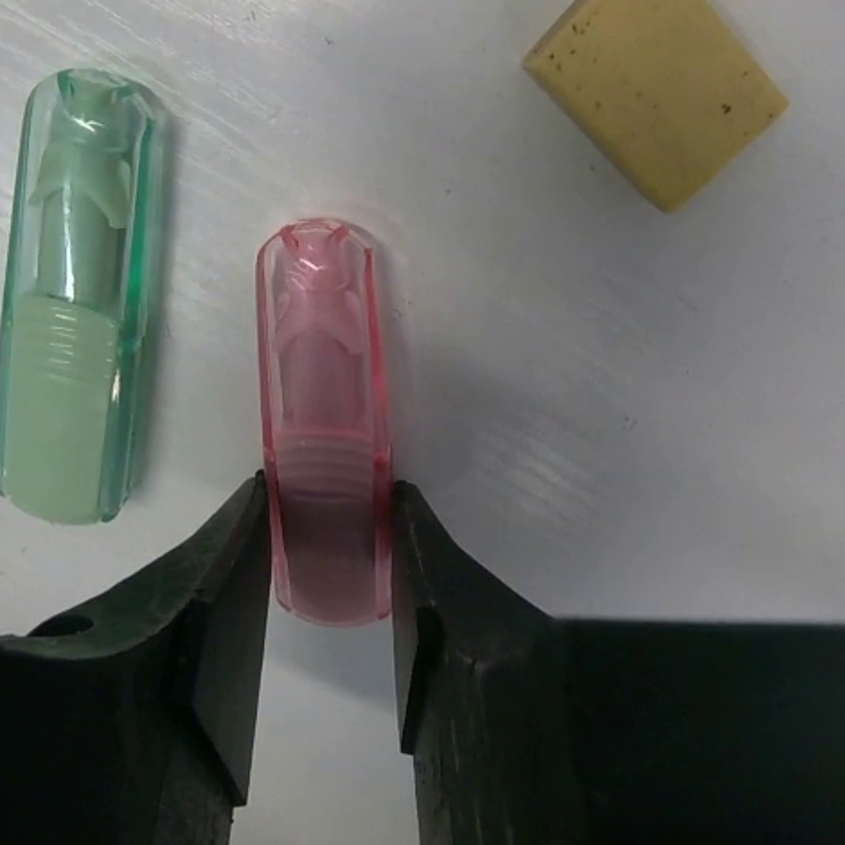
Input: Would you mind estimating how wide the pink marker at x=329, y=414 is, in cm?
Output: 2.3 cm.
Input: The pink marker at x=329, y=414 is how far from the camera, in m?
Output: 0.127 m.
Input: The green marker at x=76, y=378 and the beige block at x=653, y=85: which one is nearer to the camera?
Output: The beige block.
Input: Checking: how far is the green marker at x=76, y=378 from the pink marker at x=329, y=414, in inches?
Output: 1.8 in.
